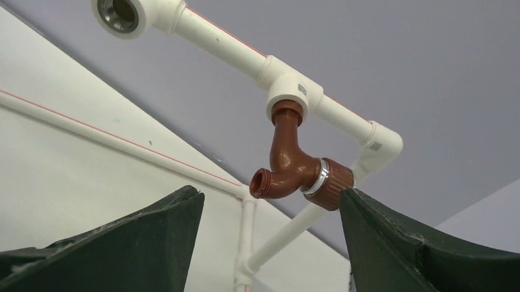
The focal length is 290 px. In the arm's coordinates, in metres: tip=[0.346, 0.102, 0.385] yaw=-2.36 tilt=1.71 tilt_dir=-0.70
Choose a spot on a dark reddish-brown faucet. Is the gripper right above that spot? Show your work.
Dark reddish-brown faucet: pixel (305, 172)
Where the gripper would land: below the picture
Error right in the picture ≈ 0.037 m
Error up in the picture ≈ 0.048 m
Picture right, in the arm's axes = (cos(yaw), sin(yaw)) = (cos(-2.36), sin(-2.36)) = (-0.710, -0.704)
Picture up, in the arm's axes = (-sin(yaw), cos(yaw)) = (0.704, -0.710)
Move = error right × picture right + error up × picture up = 0.037 × (-0.710, -0.704) + 0.048 × (0.704, -0.710) = (0.008, -0.060) m
Target = tip + move = (0.346, 0.102) + (0.008, -0.060) = (0.354, 0.042) m
Distance to move = √(0.008² + (-0.060)²) = 0.061 m
Lined up (within 0.02 m)? 0.061 ≥ 0.02, so no
